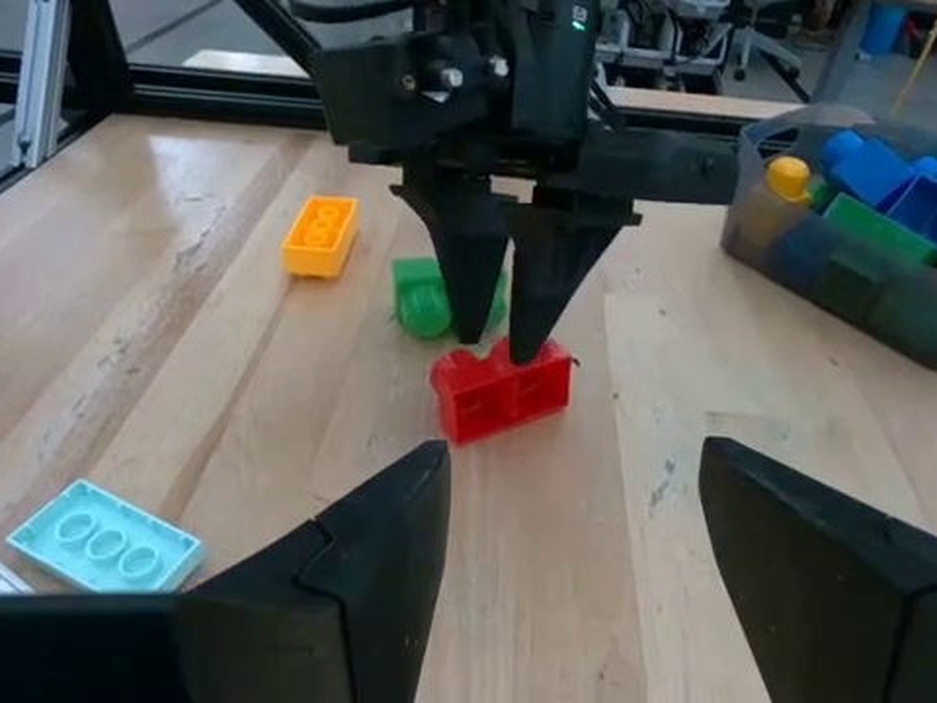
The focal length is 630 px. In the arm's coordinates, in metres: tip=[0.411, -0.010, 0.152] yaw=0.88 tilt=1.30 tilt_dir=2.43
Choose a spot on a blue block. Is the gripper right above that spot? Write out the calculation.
Blue block: pixel (94, 539)
Going straight down, the gripper lands: below the image
Gap right in the image ≈ -0.160 m
Gap up in the image ≈ 0.071 m
Image right, in the arm's axes = (cos(yaw), sin(yaw)) = (cos(0.88), sin(0.88)) = (0.637, 0.771)
Image up, in the arm's axes = (-sin(yaw), cos(yaw)) = (-0.771, 0.637)
Move = gap right · image right + gap up · image up = -0.160 · (0.637, 0.771) + 0.071 · (-0.771, 0.637) = (-0.157, -0.078) m
New position = tip + move = (0.411, -0.010) + (-0.157, -0.078) = (0.254, -0.088) m
Length of the move = √((-0.157)² + (-0.078)²) = 0.175 m
Lined up (within 0.02 m)? 0.175 ≥ 0.02, so no
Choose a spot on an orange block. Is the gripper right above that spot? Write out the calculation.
Orange block: pixel (325, 227)
Going straight down, the gripper lands: below the image
Gap right in the image ≈ -0.123 m
Gap up in the image ≈ 0.290 m
Image right, in the arm's axes = (cos(yaw), sin(yaw)) = (cos(0.88), sin(0.88)) = (0.637, 0.771)
Image up, in the arm's axes = (-sin(yaw), cos(yaw)) = (-0.771, 0.637)
Move = gap right · image right + gap up · image up = -0.123 · (0.637, 0.771) + 0.290 · (-0.771, 0.637) = (-0.302, 0.090) m
New position = tip + move = (0.411, -0.010) + (-0.302, 0.090) = (0.109, 0.080) m
Length of the move = √((-0.302)² + 0.090²) = 0.315 m
Lined up (within 0.02 m)? 0.315 ≥ 0.02, so no
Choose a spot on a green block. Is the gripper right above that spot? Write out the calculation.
Green block: pixel (850, 213)
Going straight down, the gripper lands: below the image
Gap right in the image ≈ 0.198 m
Gap up in the image ≈ 0.282 m
Image right, in the arm's axes = (cos(yaw), sin(yaw)) = (cos(0.88), sin(0.88)) = (0.637, 0.771)
Image up, in the arm's axes = (-sin(yaw), cos(yaw)) = (-0.771, 0.637)
Move = gap right · image right + gap up · image up = 0.198 · (0.637, 0.771) + 0.282 · (-0.771, 0.637) = (-0.091, 0.332) m
New position = tip + move = (0.411, -0.010) + (-0.091, 0.332) = (0.320, 0.322) m
Length of the move = √((-0.091)² + 0.332²) = 0.344 m
Lined up (within 0.02 m)? 0.344 ≥ 0.02, so no
